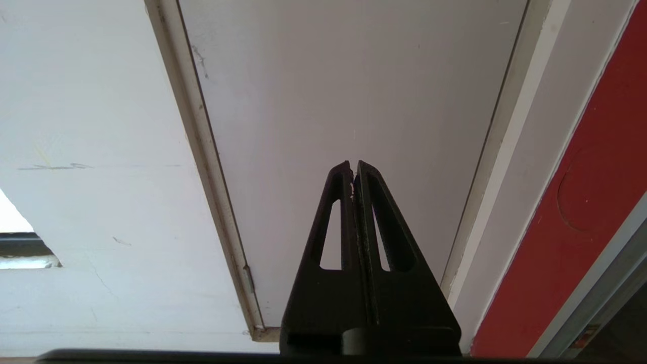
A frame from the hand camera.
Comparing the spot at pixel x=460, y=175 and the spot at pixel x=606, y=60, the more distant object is the spot at pixel x=460, y=175.
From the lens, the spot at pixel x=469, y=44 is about 19 in away.
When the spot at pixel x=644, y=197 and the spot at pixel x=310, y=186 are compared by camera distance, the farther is the spot at pixel x=310, y=186.
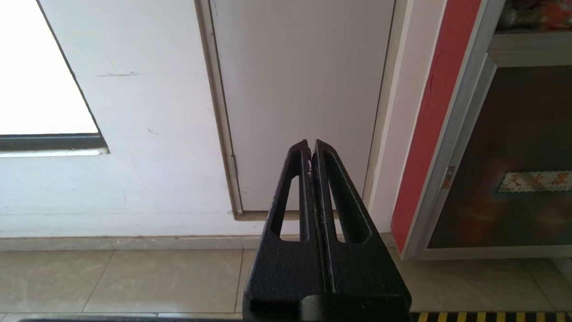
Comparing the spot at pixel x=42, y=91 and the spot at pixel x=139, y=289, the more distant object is the spot at pixel x=139, y=289.
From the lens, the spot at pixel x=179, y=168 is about 44 in away.
